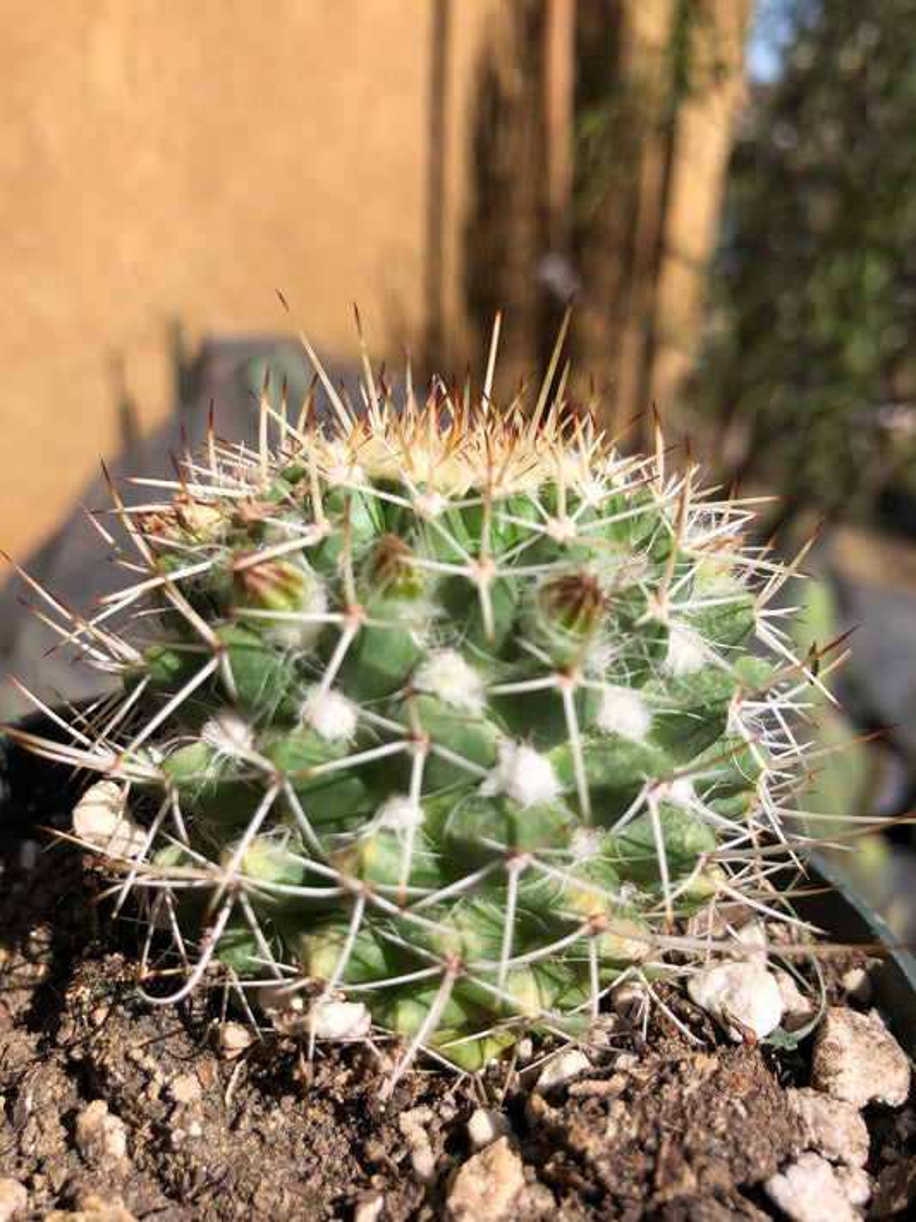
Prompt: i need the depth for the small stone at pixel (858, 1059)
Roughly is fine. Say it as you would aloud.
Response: Thirteen centimetres.

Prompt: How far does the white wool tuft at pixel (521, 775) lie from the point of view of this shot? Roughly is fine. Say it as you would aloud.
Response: Twelve centimetres.

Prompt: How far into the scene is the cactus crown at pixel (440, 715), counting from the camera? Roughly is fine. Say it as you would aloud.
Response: Twelve centimetres.

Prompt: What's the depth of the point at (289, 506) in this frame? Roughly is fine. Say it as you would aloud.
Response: Thirteen centimetres.

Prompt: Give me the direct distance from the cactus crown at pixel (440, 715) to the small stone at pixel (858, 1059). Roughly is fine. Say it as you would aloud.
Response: Six centimetres.

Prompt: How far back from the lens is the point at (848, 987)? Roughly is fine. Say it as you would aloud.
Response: Fifteen centimetres.

